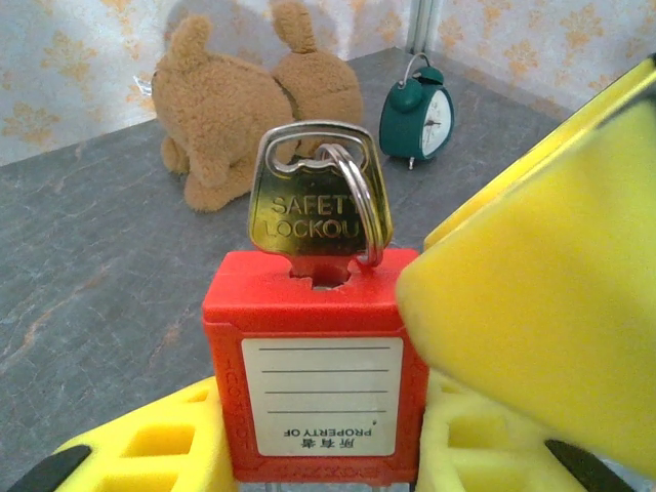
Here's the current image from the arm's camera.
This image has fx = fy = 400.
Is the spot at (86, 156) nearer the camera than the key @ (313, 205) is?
No.
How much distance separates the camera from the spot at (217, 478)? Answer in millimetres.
62 millimetres.
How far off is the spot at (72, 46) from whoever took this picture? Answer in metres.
0.46 metres.
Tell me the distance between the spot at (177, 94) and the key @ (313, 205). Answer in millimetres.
334 millimetres.
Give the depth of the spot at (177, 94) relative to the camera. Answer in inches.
14 inches.
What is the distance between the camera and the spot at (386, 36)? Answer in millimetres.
720 millimetres.
